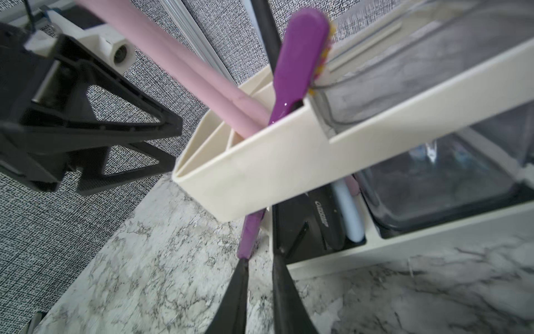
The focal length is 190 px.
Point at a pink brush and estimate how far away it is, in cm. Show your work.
Pixel: (232, 105)
Endpoints: (165, 70), (184, 46)
Apparent size = sqrt((184 - 165)^2 + (70 - 46)^2) = 31 px
Real size: about 1.2 cm
Depth = focal length * real size / apparent size = 190 * 1.2 / 31 = 7.4 cm
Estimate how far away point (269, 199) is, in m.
0.083
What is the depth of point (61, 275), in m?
0.427
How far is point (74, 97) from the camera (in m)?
0.110
